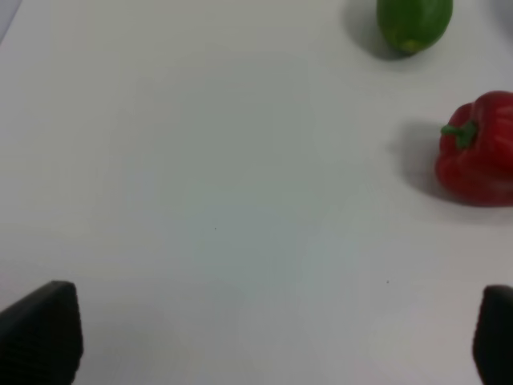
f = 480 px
Input: Alignment to the lime, two components please: lateral and vertical. Measure in centimeters.
Output: Right 13.1 cm, then up 4.5 cm.
